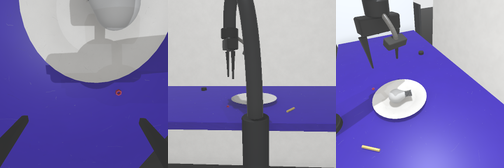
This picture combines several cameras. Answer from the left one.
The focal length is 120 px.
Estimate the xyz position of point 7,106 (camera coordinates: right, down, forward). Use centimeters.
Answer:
(-14.1, 4.2, 22.9)

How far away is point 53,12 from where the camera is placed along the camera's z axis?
0.167 meters

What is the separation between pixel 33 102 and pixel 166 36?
0.250 meters

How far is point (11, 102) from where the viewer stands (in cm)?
22.7

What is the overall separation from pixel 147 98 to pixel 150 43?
0.106 m

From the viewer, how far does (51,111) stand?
0.784ft

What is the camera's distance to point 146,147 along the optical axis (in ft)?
0.970

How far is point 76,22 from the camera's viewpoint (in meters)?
0.175

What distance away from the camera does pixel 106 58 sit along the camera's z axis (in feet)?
0.640

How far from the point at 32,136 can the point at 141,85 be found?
24.2 centimetres

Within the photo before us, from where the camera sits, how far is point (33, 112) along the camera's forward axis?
9.34 inches

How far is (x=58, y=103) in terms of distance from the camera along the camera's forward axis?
23.3 cm

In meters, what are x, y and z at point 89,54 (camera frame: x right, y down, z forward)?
(0.008, -0.046, 0.194)

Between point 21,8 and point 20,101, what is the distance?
5.94 inches

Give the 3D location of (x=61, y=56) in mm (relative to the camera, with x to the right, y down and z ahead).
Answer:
(-33, -42, 185)

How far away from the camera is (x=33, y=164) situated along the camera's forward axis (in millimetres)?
299
